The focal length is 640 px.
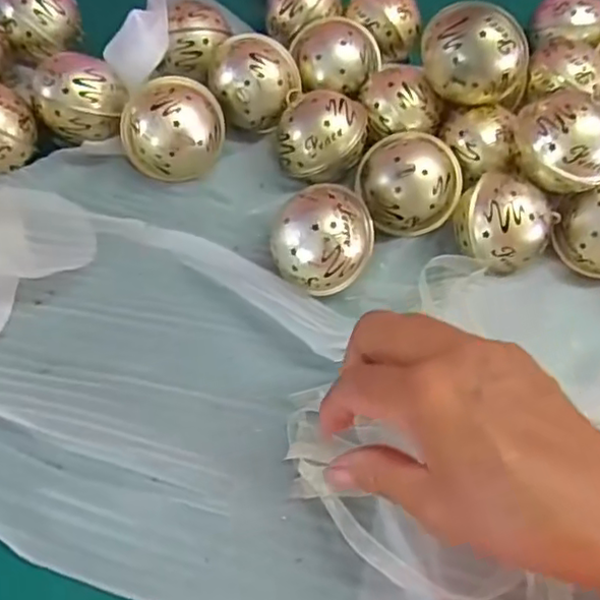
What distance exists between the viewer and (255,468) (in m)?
0.32

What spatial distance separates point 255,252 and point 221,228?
0.087 feet

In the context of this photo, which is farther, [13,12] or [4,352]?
[13,12]

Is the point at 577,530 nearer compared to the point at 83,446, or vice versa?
the point at 577,530

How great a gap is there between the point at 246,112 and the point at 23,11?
0.16 m

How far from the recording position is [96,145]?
39.0 cm

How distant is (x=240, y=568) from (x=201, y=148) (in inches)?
9.12

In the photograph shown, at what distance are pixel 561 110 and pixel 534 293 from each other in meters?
0.10

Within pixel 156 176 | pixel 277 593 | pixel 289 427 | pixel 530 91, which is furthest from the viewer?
pixel 530 91

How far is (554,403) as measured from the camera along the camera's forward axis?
0.24 metres

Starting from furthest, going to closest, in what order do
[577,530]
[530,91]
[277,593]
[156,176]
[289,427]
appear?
[530,91] > [156,176] > [289,427] > [277,593] > [577,530]

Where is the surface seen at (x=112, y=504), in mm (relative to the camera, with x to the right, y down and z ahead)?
(-89, 97, 304)

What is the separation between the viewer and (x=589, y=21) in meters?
0.44

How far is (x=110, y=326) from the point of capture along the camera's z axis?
354mm

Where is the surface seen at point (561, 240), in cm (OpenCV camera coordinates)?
(15.8, -3.6, 38.6)

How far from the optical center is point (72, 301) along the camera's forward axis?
1.180ft

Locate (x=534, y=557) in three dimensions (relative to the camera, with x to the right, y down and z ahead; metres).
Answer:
(0.080, 0.088, 0.219)

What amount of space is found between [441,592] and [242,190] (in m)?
0.25

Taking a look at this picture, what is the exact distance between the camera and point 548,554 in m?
0.22

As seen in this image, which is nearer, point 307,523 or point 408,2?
point 307,523

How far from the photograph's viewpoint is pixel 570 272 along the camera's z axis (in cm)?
38.6

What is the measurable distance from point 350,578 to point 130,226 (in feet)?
0.74

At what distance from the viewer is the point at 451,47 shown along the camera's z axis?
0.36 metres
